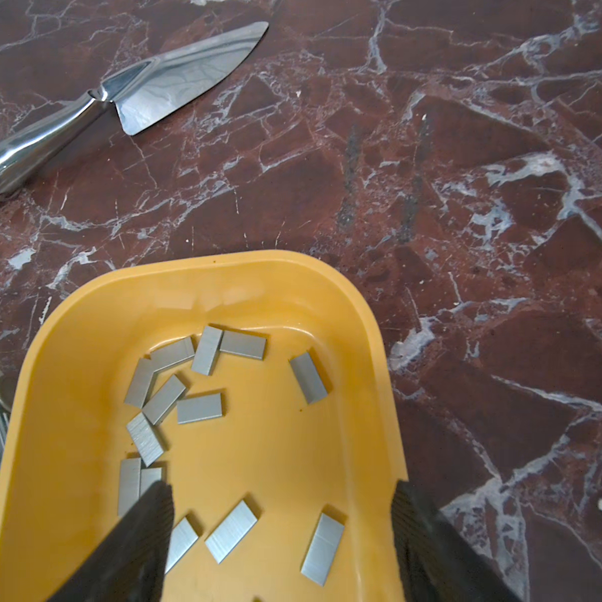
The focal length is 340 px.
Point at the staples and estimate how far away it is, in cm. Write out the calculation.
Location: (199, 408)
Edge pixels: (177, 412), (221, 404)
Span in the image = sqrt((221 - 177)^2 + (412 - 404)^2) = 45 px
Real span ≈ 2.7 cm
Depth = focal length * real span / span in the image = 340 * 2.7 / 45 = 20.4 cm
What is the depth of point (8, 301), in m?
0.250
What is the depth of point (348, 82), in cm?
28.1
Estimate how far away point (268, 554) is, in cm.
17.6
